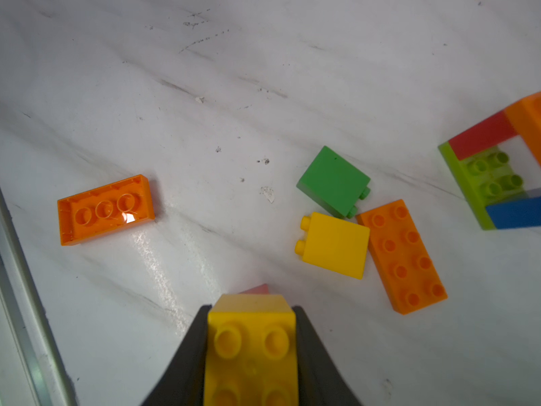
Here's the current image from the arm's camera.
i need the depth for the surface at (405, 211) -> approximately 16.2 cm
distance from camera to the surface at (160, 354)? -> approximately 15.0 cm
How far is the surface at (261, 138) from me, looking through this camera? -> approximately 17.9 cm
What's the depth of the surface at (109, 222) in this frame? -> approximately 15.4 cm
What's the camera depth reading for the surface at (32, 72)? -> approximately 18.0 cm
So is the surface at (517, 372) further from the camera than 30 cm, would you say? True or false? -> false
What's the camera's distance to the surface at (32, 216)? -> approximately 16.0 cm
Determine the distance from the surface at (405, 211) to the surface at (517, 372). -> approximately 11.3 cm
